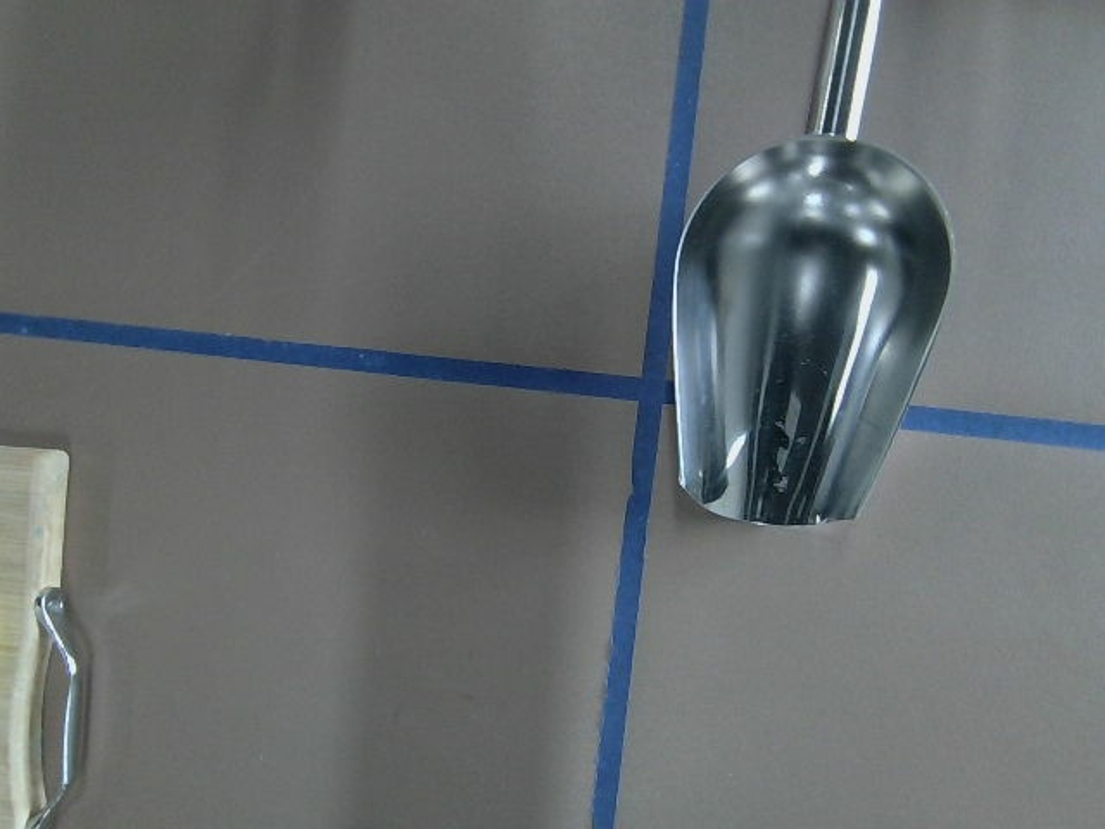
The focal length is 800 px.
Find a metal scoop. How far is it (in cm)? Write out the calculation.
Pixel: (815, 266)
Opposite edges: (744, 518), (873, 52)
Span in pixels = √((873 − 744)² + (518 − 52)²) = 484 px
Physical span ≈ 19.5 cm
Distance = focal length × physical span ÷ span in pixels = 800 × 19.5 ÷ 484 = 32.2 cm
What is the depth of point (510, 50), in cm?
34.2
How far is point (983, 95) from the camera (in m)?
0.319
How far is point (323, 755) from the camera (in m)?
0.351
